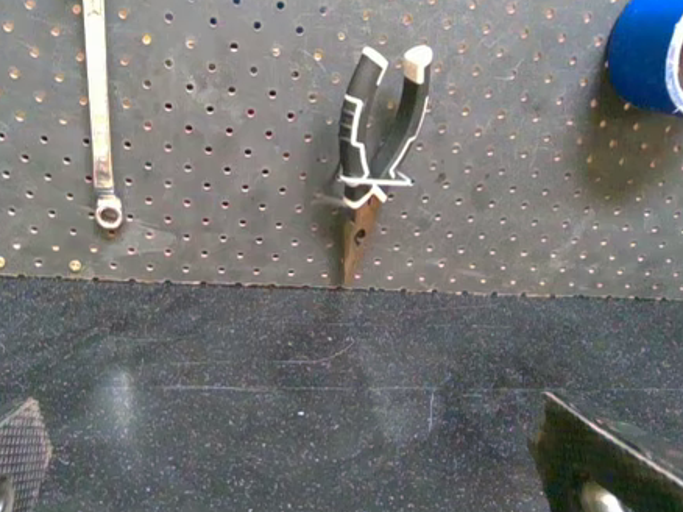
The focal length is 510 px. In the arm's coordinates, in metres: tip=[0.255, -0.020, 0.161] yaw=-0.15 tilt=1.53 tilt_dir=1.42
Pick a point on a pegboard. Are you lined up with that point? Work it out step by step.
Pegboard: at (588, 197)
Where the gripper would land if lowered vertically: below the picture
Error right in the picture ~ 0.224 m
Error up in the picture ~ 0.297 m
Picture right, in the arm's axes = (cos(yaw), sin(yaw)) = (cos(-0.15), sin(-0.15)) = (0.989, -0.149)
Picture up, in the arm's axes = (-sin(yaw), cos(yaw)) = (0.149, 0.989)
Move = error right * picture right + error up * picture up = 0.224 * (0.989, -0.149) + 0.297 * (0.149, 0.989) = (0.266, 0.260) m
New position = tip + move = (0.255, -0.020) + (0.266, 0.260) = (0.521, 0.240) m
Length of the move = sqrt(0.266**2 + 0.260**2) = 0.372 m
Lined up (within 0.02 m)? 0.372 >= 0.02, so no
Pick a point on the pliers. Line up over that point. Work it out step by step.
Pliers: at (370, 174)
Where the gripper would land if lowered vertically: below the picture
Error right in the picture ~ 0.049 m
Error up in the picture ~ 0.247 m
Picture right, in the arm's axes = (cos(yaw), sin(yaw)) = (cos(-0.15), sin(-0.15)) = (0.989, -0.149)
Picture up, in the arm's axes = (-sin(yaw), cos(yaw)) = (0.149, 0.989)
Move = error right * picture right + error up * picture up = 0.049 * (0.989, -0.149) + 0.247 * (0.149, 0.989) = (0.085, 0.237) m
New position = tip + move = (0.255, -0.020) + (0.085, 0.237) = (0.340, 0.217) m
Length of the move = sqrt(0.085**2 + 0.237**2) = 0.252 m
Lined up already (within 0.02 m)? 0.252 >= 0.02, so no
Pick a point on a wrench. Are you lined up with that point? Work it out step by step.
Wrench: at (99, 106)
Where the gripper would land if lowered vertically: below the picture
Error right in the picture ~ -0.127 m
Error up in the picture ~ 0.240 m
Picture right, in the arm's axes = (cos(yaw), sin(yaw)) = (cos(-0.15), sin(-0.15)) = (0.989, -0.149)
Picture up, in the arm's axes = (-sin(yaw), cos(yaw)) = (0.149, 0.989)
Move = error right * picture right + error up * picture up = -0.127 * (0.989, -0.149) + 0.240 * (0.149, 0.989) = (-0.090, 0.256) m
New position = tip + move = (0.255, -0.020) + (-0.090, 0.256) = (0.165, 0.236) m
Length of the move = sqrt((-0.090)**2 + 0.256**2) = 0.271 m
Lined up (within 0.02 m)? 0.271 >= 0.02, so no
